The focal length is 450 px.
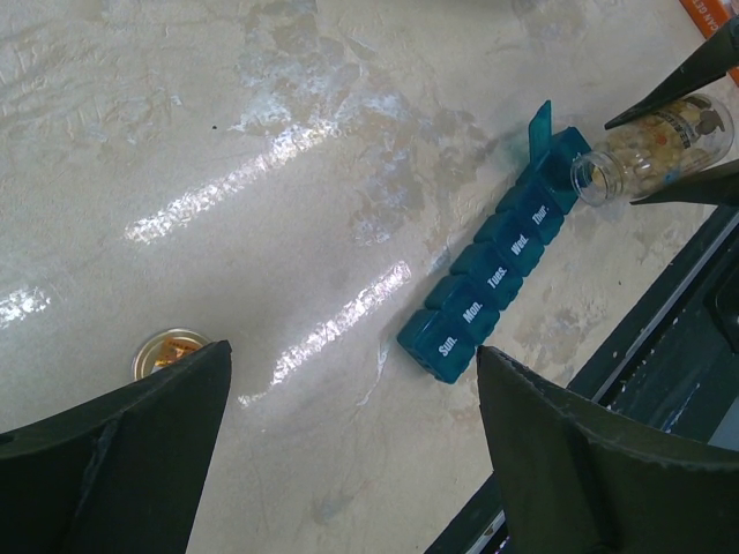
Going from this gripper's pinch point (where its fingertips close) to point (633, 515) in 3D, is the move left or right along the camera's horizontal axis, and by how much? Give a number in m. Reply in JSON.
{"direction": "right", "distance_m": 0.042}

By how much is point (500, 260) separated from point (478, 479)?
0.147 meters

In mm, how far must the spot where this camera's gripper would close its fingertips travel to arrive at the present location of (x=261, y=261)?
110

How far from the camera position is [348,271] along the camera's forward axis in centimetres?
26.0

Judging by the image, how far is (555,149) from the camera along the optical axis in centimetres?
30.8

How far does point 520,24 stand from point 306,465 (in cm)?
33.4

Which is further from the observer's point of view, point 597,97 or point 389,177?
point 597,97

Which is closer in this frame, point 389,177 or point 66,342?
point 66,342

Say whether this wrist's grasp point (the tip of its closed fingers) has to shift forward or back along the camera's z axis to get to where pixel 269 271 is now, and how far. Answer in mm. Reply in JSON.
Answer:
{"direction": "forward", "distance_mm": 92}

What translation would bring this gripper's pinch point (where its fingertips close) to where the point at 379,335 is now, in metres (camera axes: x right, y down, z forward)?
(0.010, 0.008, 0.120)

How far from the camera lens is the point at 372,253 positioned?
0.879 ft

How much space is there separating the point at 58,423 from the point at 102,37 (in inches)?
7.93

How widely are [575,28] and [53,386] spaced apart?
42.1 cm

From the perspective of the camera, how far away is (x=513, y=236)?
0.942 ft

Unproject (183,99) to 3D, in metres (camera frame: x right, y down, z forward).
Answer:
(-0.097, -0.090, 0.223)

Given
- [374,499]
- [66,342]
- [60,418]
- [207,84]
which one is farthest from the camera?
[374,499]

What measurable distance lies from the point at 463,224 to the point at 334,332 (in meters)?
0.114

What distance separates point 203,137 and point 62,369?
12.7cm

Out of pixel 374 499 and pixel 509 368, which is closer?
pixel 509 368

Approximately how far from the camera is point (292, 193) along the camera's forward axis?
0.247 meters

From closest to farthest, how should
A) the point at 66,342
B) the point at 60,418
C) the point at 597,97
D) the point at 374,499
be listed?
the point at 60,418 < the point at 66,342 < the point at 374,499 < the point at 597,97

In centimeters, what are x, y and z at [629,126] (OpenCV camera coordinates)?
(16.4, -10.0, 28.8)

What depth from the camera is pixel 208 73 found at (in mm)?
229

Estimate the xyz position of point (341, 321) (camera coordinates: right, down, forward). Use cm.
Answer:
(-2.0, 2.3, 25.7)

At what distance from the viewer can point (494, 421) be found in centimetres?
12.4

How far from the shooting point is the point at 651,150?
0.277 meters

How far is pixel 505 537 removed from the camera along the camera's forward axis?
1.014 feet
